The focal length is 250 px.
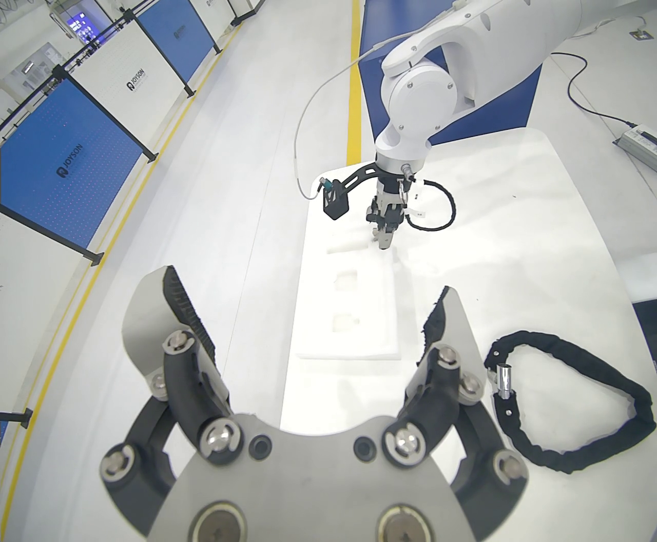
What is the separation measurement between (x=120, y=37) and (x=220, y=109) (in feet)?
5.014

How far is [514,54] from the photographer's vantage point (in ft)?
0.808

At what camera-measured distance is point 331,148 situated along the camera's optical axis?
71.43 inches

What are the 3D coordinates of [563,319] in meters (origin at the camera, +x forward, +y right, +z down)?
(0.375, 0.406, 0.072)

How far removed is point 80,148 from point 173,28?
2.675m

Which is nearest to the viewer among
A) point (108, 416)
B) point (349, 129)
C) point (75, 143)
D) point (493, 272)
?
point (493, 272)

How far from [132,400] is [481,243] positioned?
74.12 inches

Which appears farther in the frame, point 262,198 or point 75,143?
point 75,143

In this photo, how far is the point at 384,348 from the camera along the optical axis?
1.402 ft

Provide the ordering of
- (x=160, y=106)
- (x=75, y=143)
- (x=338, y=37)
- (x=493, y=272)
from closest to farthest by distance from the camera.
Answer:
(x=493, y=272) < (x=75, y=143) < (x=338, y=37) < (x=160, y=106)

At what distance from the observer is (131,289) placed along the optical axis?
193.7 centimetres

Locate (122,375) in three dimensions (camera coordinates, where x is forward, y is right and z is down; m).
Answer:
(1.530, -1.240, 0.648)

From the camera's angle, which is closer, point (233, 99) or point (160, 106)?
point (233, 99)

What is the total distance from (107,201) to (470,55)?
3.393 m

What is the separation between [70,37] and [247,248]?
331.6cm

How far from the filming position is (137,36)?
9.528 ft

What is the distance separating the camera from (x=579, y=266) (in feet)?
1.306

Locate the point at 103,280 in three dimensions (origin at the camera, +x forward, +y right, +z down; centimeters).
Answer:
(216.5, -192.3, 4.7)

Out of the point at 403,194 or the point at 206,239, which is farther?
the point at 206,239

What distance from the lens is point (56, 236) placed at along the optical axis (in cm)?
208.7

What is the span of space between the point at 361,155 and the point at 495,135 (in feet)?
3.871

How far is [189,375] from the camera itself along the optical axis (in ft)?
0.253

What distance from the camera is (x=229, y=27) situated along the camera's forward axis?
474.0cm
